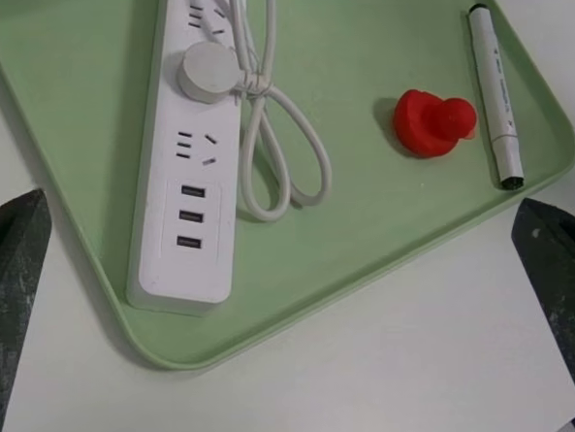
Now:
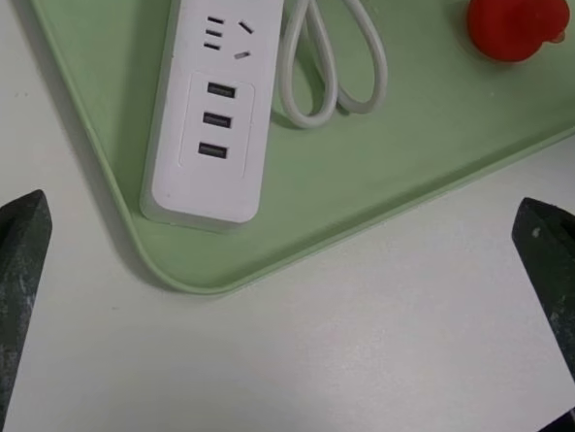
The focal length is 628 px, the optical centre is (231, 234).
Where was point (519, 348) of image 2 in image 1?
[472, 404]
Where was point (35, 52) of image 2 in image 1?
[29, 168]
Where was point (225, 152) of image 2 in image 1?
[199, 243]
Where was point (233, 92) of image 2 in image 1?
[203, 192]
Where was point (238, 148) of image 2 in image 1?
[210, 239]
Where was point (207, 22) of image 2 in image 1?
[178, 136]
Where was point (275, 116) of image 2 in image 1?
[240, 211]
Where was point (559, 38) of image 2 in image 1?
[470, 135]
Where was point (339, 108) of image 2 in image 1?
[293, 202]
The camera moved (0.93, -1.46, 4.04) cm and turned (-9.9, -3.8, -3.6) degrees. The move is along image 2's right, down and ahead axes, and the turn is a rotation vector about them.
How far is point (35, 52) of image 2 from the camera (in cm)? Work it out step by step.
Match in image 1: (29, 168)
Lens distortion: small
Corrected for the turn = (29, 168) rotated by (9.9, 3.8, 3.6) degrees = (76, 46)
Shift in x = 76 - 35 = 41 px
Pixels from centre = 76 - 231 = -155 px
Depth = (focal length · move right - pixels from centre · move ahead) / shift = (628 · 0.93 - (-155) · 4.04) / 41 = (584.04 - (-626.2)) / 41 = 1210.24 / 41 = 29.5 cm
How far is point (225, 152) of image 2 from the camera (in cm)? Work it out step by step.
Match in image 1: (199, 243)
Lens distortion: small
Corrected for the turn = (199, 243) rotated by (9.9, 3.8, 3.6) degrees = (244, 133)
Shift in x = 244 - 225 = 19 px
Pixels from centre = 244 - 231 = 13 px
Depth = (focal length · move right - pixels from centre · move ahead) / shift = (628 · 0.93 - 13 · 4.04) / 19 = (584.04 - 52.52) / 19 = 531.52 / 19 = 28.0 cm
